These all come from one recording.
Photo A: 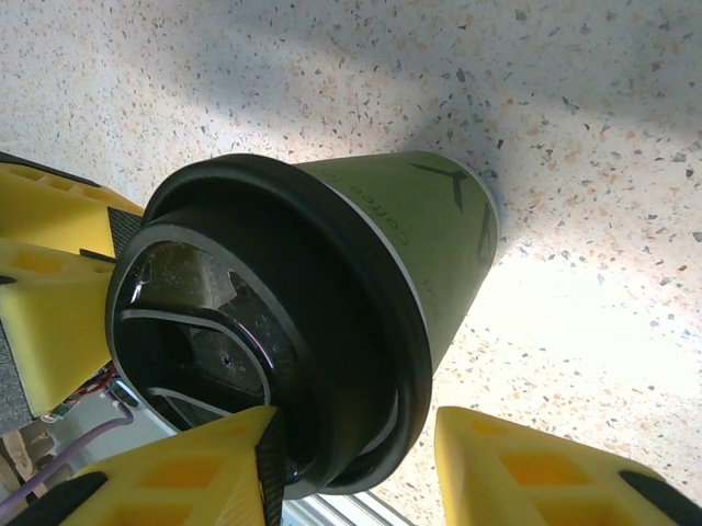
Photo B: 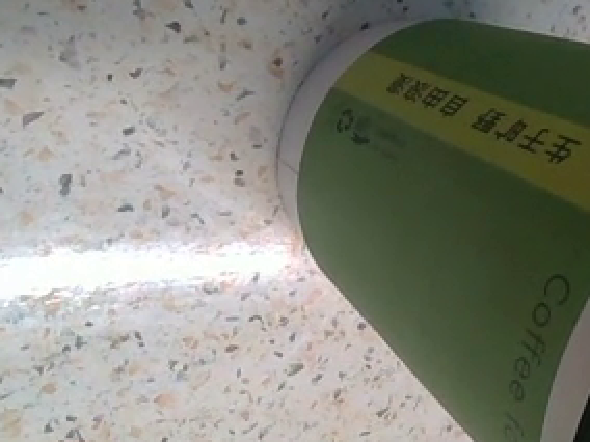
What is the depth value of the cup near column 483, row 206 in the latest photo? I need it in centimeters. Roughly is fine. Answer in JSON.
{"value_cm": 11}
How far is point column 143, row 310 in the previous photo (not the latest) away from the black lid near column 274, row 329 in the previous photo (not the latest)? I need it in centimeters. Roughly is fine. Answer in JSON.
{"value_cm": 4}
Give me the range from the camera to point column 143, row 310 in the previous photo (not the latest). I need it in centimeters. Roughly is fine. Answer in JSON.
{"value_cm": 10}
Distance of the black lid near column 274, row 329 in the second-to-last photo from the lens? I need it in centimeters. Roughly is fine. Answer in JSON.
{"value_cm": 8}
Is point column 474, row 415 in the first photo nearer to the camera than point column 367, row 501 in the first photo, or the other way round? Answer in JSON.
{"value": "point column 474, row 415 in the first photo"}
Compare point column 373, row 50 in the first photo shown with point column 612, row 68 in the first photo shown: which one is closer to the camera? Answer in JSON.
{"value": "point column 612, row 68 in the first photo shown"}
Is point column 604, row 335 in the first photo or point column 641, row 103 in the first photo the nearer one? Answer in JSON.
{"value": "point column 641, row 103 in the first photo"}
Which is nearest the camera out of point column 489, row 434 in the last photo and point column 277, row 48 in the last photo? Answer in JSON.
{"value": "point column 489, row 434 in the last photo"}
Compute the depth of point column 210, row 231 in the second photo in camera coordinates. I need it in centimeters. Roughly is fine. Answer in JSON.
{"value_cm": 18}
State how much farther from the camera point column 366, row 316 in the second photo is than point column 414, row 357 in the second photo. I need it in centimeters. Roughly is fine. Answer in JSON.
{"value_cm": 2}
